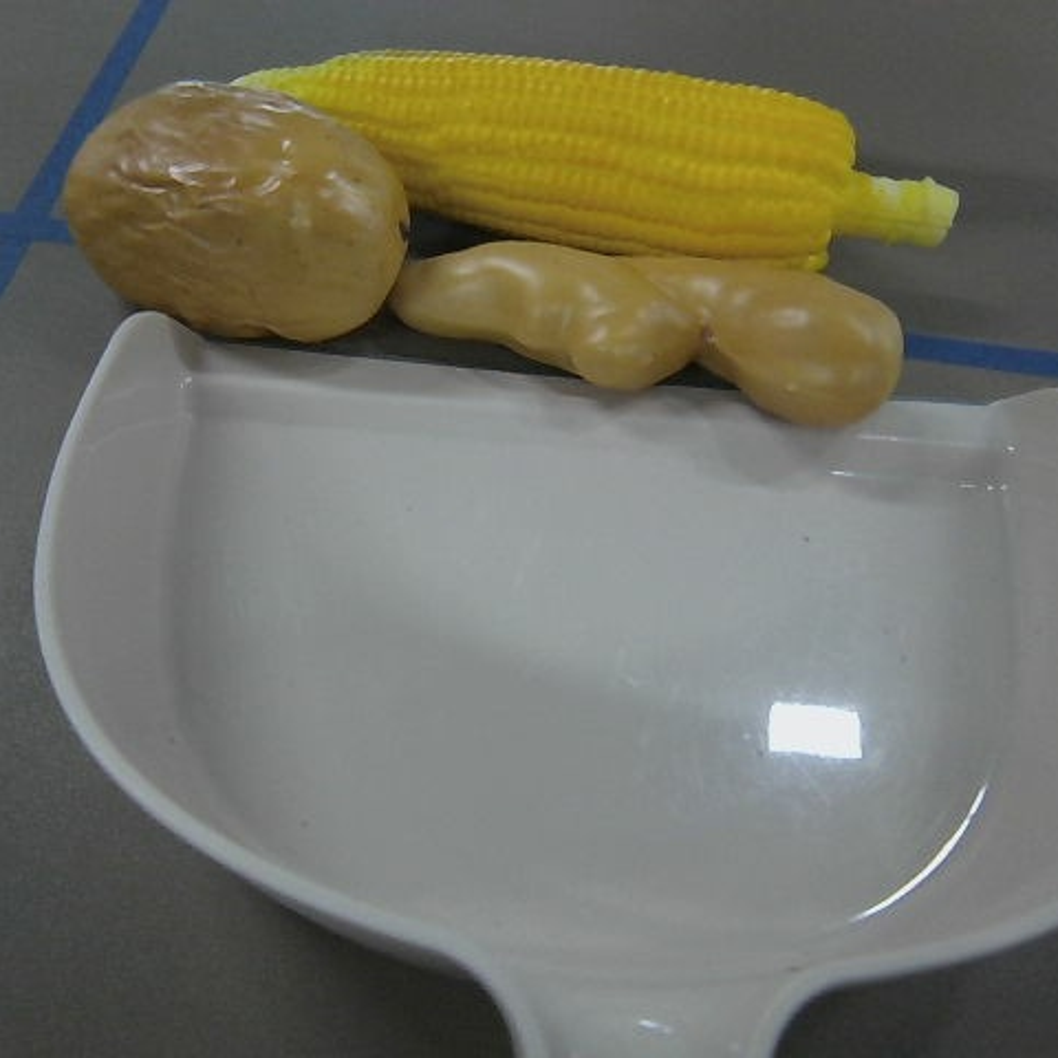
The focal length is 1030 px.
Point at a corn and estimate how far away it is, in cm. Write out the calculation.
Location: (611, 159)
Opposite edges: (355, 128), (955, 200)
Apparent span = √((955 − 355)² + (200 − 128)²) = 604 px
Real span ≈ 16.5 cm
Distance = focal length × real span / apparent span = 1030 × 16.5 / 604 = 28.1 cm
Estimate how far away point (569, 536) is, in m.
0.25
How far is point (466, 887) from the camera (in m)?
0.20
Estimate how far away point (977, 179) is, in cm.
33.8
